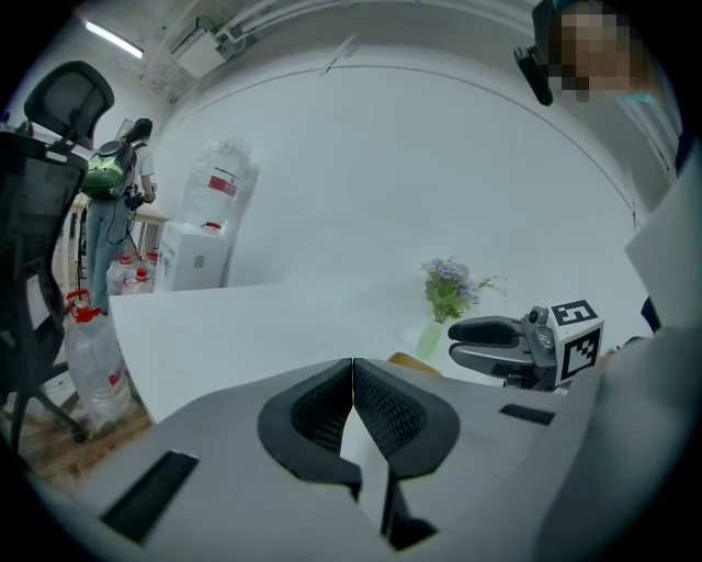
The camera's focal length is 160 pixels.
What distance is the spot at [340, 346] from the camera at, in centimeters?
40.1 cm.
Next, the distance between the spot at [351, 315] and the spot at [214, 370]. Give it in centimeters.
50.8 cm.
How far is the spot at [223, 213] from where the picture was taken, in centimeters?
72.1 cm.
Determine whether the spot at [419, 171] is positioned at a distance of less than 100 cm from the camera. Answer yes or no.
Yes.
